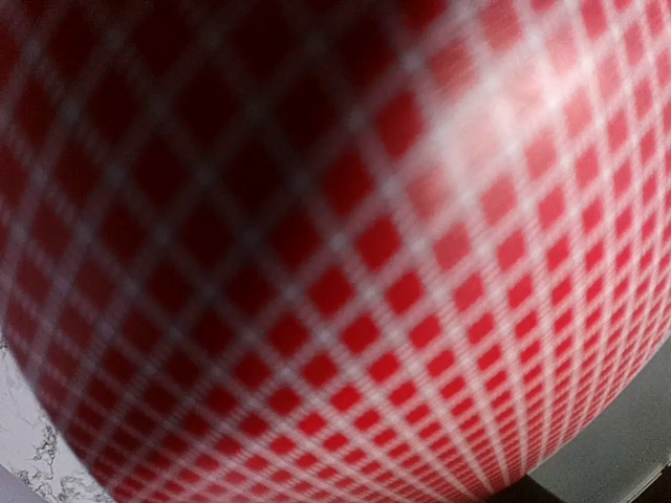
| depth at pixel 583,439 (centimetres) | 27.9 |
